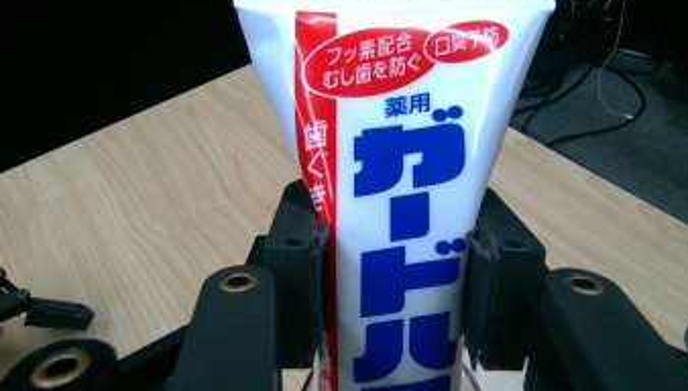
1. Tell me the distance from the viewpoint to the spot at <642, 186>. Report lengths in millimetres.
1249mm
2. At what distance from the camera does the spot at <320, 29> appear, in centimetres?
7.3cm
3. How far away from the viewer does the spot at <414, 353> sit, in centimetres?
8.9cm
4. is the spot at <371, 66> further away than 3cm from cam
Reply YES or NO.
YES
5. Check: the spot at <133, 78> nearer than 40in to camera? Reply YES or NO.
YES
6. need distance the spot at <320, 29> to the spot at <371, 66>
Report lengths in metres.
0.010m
